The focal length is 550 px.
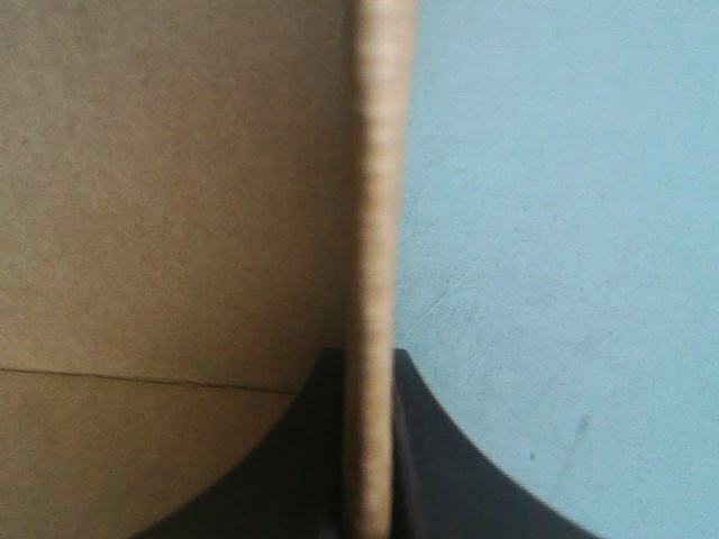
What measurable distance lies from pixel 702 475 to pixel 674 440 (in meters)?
0.026

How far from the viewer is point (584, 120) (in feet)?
1.238

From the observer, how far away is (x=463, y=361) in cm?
34.6

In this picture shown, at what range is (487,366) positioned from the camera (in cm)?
34.6

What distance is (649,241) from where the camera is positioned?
1.197 feet

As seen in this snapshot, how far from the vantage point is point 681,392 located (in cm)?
34.9

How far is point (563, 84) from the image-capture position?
38.1cm

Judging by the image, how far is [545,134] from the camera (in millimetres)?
375

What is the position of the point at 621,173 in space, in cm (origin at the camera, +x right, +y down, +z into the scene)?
(17.6, -4.7, 37.2)

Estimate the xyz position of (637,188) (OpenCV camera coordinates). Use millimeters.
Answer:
(185, -37, 371)

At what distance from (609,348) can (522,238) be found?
8.7cm

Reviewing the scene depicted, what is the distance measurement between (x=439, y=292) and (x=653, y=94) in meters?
0.202

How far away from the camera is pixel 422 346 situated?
347 mm

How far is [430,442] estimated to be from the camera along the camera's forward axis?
82 mm

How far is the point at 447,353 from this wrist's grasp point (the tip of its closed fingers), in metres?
0.234

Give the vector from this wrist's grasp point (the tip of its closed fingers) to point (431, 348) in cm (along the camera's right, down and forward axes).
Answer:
(4.5, 3.4, 22.5)

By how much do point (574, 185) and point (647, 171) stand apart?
51mm

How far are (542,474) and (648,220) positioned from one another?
0.176 metres

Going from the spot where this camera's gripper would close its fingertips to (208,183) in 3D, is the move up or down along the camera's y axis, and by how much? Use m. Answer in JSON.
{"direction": "up", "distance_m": 0.050}

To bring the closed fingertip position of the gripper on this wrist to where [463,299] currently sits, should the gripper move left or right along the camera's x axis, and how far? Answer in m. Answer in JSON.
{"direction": "right", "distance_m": 0.066}

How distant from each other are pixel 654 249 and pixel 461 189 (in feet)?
0.429

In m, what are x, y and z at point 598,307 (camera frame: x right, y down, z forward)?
(0.153, 0.041, 0.356)
